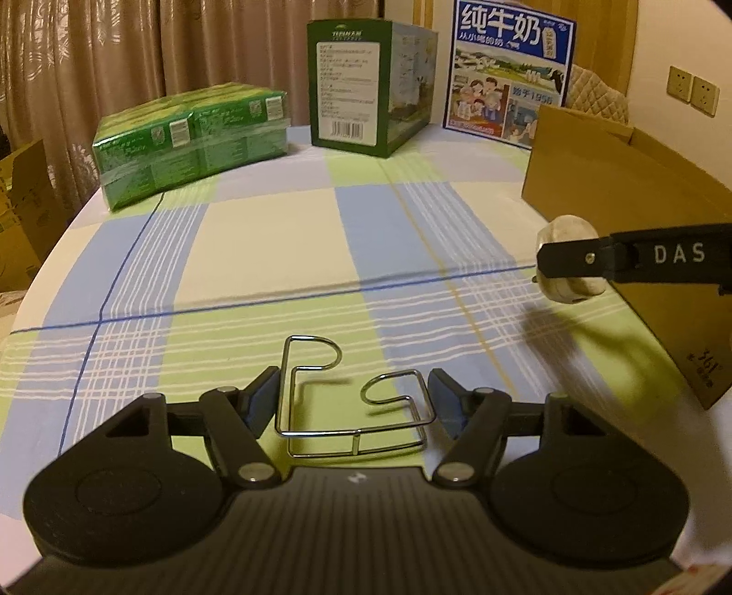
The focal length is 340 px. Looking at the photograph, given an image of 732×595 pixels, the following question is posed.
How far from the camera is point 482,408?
0.089 m

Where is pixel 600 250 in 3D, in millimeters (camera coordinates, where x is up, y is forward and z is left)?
(18, 119, -105)

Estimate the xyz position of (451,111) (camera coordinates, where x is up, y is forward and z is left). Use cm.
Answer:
(34.9, 58.3, -18.4)

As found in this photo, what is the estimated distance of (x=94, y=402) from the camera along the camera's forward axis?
0.169m

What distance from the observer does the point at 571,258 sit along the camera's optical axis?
14.3 cm

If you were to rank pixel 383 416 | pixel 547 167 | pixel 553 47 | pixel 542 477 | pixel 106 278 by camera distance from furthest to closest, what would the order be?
pixel 553 47
pixel 547 167
pixel 106 278
pixel 383 416
pixel 542 477

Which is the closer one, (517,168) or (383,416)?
(383,416)

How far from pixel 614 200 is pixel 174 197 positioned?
48.7 cm

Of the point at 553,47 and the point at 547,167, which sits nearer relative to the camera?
the point at 547,167

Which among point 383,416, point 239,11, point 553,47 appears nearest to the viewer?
point 383,416

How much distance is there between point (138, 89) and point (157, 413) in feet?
5.048

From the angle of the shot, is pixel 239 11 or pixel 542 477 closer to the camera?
pixel 542 477

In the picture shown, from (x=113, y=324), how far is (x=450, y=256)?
0.292 metres

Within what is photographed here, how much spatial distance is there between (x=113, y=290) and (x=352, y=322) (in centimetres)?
21.6

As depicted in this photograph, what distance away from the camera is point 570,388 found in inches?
7.44

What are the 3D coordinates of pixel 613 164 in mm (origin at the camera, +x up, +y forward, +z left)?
(117, 233, -238)

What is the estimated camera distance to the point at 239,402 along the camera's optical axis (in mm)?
104

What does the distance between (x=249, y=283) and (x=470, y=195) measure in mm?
281

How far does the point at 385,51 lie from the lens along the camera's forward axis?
0.360m

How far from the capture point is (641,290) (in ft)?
0.758

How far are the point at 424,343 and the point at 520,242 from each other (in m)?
0.176

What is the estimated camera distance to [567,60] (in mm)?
413

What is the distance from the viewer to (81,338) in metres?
0.208
